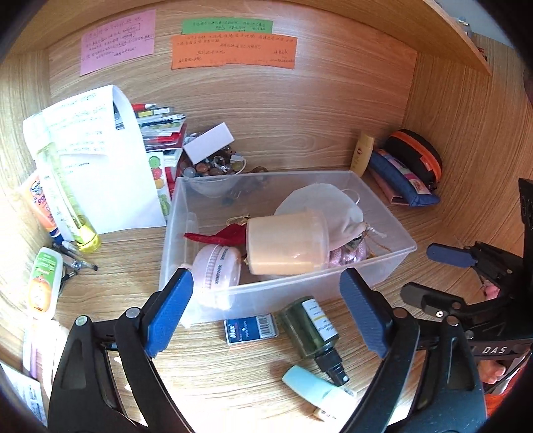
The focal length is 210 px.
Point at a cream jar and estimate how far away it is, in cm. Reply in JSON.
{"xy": [286, 245], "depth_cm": 16.2}
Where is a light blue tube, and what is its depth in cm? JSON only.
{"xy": [310, 386], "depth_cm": 12.7}
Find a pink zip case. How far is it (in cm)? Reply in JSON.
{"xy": [216, 266], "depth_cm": 16.2}
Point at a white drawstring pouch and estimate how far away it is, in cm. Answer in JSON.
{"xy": [326, 207], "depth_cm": 22.0}
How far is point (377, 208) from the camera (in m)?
0.24
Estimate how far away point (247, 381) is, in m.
0.14
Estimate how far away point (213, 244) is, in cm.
18.7
